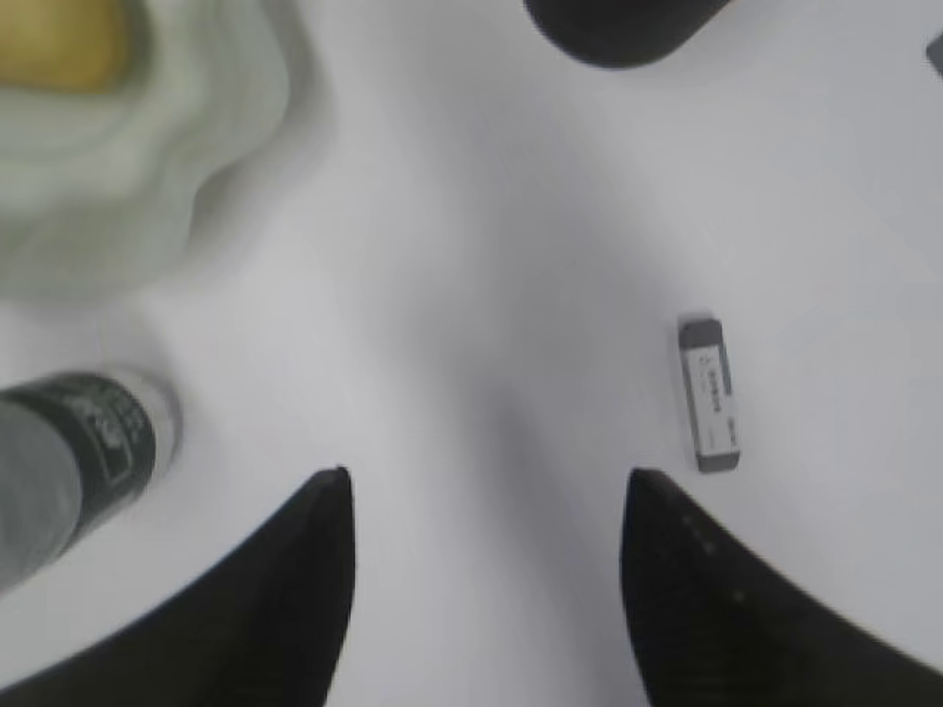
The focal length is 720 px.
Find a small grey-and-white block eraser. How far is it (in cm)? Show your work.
Pixel: (705, 364)
Edges: (699, 320), (722, 470)
Span in pixels = sqrt((722 - 699)**2 + (470 - 320)**2) = 152 px
Real span ~ 6.2 cm
Depth = focal length * real span / span in pixels = 720 * 6.2 / 152 = 29.4 cm
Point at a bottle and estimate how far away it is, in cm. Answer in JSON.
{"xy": [86, 438], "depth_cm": 22.7}
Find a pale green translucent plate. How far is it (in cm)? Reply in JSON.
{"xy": [103, 173], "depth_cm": 26.9}
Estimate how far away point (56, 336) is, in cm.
29.0
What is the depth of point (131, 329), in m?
0.291
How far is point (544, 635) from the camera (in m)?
0.309
